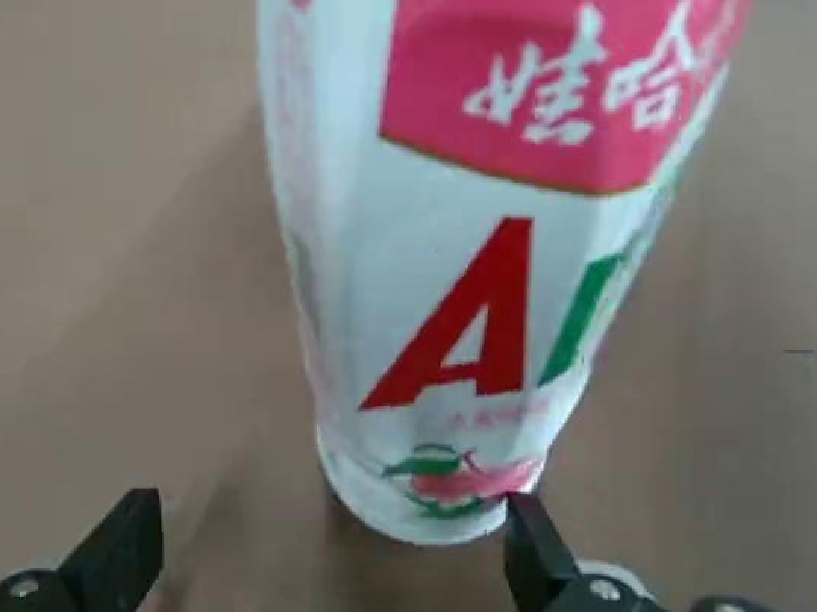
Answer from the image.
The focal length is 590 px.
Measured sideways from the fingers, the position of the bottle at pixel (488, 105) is 2.2 centimeters right.
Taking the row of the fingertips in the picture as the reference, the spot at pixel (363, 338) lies above it.
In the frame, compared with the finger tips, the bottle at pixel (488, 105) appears higher.
